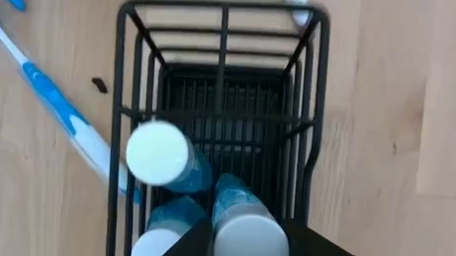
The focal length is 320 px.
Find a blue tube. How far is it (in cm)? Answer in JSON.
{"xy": [247, 247], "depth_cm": 9.0}
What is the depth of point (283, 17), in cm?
21.0
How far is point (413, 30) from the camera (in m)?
0.207
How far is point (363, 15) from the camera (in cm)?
20.8
